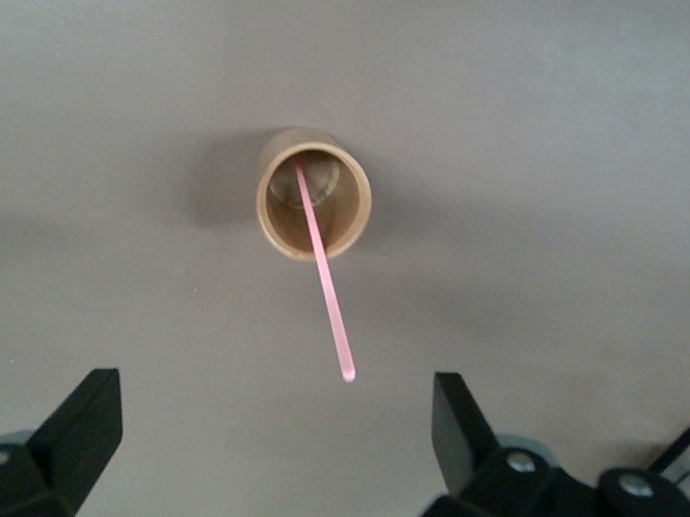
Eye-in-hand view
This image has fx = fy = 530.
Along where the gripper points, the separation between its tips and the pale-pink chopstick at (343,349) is 143 millimeters.
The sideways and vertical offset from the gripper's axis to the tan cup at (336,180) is 31 millimeters right and 32 millimeters up.
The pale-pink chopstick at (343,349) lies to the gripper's right.
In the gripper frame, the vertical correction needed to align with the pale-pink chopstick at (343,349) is 51 millimeters down.
